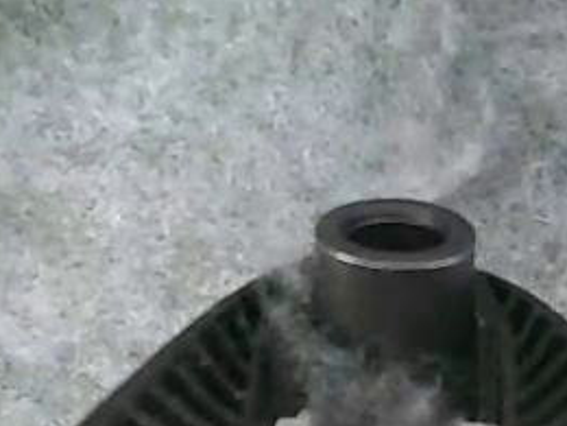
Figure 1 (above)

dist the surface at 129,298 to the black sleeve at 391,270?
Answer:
From the surface at 129,298 to the black sleeve at 391,270 it is 7.2 cm.
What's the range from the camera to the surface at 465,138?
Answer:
The camera sees the surface at 465,138 at a depth of 15.7 cm.
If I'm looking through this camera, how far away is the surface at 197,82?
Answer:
The distance from the camera to the surface at 197,82 is 16.4 cm.
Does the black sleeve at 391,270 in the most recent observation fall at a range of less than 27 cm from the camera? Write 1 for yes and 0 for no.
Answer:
1
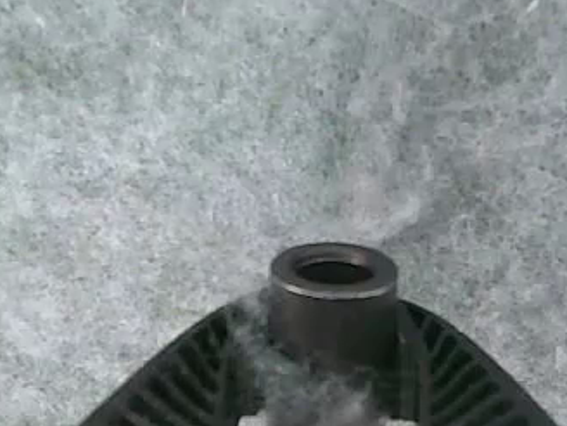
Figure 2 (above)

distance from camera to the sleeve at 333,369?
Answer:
The sleeve at 333,369 has a depth from the camera of 11.5 cm.
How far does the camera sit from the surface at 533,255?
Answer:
The surface at 533,255 appears at a camera distance of 15.3 cm.
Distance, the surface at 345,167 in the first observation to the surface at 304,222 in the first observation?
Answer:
The estimated distance from the surface at 304,222 in the first observation to the surface at 345,167 in the first observation is 1.2 cm.
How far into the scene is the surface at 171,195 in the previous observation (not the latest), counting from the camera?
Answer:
The estimated depth of the surface at 171,195 in the previous observation (not the latest) from the camera is 16.9 cm.
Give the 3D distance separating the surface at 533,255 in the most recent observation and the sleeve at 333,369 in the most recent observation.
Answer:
The real-world distance between the surface at 533,255 in the most recent observation and the sleeve at 333,369 in the most recent observation is approximately 5.9 cm.
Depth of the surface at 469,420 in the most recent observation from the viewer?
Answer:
The distance from the camera to the surface at 469,420 in the most recent observation is 9.8 cm.
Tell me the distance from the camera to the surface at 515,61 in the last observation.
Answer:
The surface at 515,61 in the last observation appears at a camera distance of 14.6 cm.
